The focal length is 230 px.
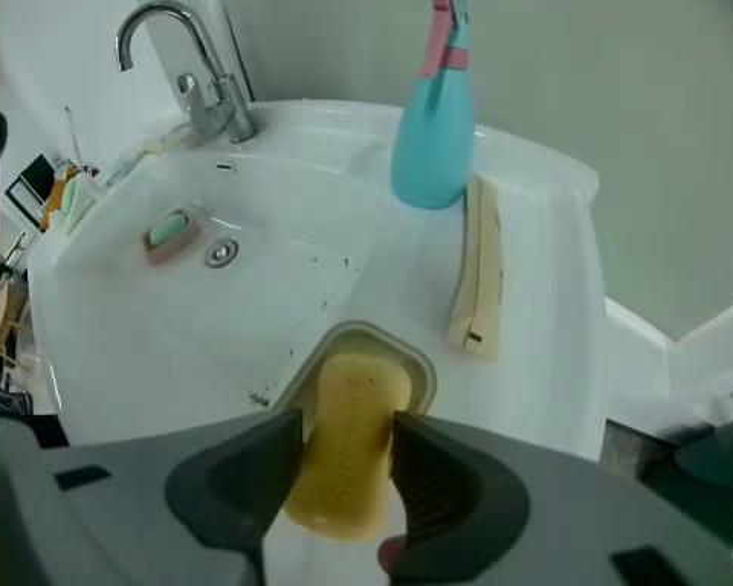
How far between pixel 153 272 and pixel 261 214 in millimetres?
265

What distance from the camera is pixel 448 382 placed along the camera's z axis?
0.489 ft

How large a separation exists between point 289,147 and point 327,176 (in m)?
0.091

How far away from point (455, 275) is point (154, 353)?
1.452 feet

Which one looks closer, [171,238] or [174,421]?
[174,421]

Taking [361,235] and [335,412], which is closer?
[335,412]

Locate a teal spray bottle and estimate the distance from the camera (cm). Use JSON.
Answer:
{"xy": [434, 142], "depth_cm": 17.3}

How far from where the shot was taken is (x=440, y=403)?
0.469 feet

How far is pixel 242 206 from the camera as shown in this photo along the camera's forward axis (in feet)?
1.179

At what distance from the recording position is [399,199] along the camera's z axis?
240mm

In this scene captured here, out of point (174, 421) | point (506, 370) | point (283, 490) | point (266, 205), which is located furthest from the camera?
point (266, 205)

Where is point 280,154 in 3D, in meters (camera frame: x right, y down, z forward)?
(-0.117, -0.192, 0.281)

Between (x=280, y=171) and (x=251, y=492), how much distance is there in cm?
33.5

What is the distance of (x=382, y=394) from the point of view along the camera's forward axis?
0.313ft

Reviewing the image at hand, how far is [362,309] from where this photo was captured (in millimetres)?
180

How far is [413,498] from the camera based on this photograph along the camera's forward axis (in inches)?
2.84

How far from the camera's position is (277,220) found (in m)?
0.352

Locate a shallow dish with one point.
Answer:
(414, 362)

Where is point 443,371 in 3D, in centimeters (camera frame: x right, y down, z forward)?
(5.4, 5.4, 15.3)
